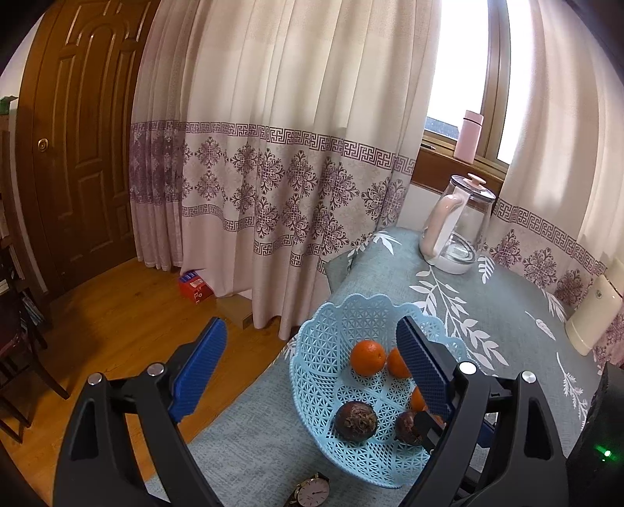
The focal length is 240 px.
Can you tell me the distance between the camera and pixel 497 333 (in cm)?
31.1

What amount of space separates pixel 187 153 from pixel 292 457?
110.8cm

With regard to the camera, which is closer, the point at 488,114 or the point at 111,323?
the point at 488,114

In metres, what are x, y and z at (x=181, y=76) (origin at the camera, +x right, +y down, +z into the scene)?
(-0.650, -0.911, 0.830)

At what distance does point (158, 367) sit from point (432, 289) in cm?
42.3

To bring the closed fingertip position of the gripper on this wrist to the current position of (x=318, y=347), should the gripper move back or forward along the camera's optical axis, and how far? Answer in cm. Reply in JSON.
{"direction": "forward", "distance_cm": 9.7}

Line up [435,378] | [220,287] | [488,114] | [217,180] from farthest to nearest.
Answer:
[220,287] > [217,180] > [488,114] > [435,378]

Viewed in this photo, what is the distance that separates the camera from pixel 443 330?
0.838ft

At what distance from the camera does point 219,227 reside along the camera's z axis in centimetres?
106.6

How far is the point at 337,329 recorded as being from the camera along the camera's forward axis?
250mm

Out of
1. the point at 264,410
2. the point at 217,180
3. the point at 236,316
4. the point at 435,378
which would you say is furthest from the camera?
the point at 236,316

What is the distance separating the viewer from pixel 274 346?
1056 millimetres

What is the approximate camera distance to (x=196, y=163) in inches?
37.09

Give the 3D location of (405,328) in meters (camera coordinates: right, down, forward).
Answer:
(0.045, 0.034, 0.103)

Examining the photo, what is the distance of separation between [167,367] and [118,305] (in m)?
1.430

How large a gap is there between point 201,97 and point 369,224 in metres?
0.874

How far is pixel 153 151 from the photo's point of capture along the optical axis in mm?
951

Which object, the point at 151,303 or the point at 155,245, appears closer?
the point at 151,303

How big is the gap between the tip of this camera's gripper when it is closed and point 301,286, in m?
0.795

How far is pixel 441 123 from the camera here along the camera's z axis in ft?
2.159

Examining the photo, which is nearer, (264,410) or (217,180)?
(264,410)

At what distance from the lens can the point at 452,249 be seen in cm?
46.8

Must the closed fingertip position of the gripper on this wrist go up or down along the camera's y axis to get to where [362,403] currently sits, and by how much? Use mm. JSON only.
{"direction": "down", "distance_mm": 98}

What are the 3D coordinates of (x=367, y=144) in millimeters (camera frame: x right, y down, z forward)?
(160, -310, 605)

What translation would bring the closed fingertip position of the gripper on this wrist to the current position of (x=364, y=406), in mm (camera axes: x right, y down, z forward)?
(49, 98, 47)

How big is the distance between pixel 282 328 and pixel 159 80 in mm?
1378

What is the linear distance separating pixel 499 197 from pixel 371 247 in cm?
41.3
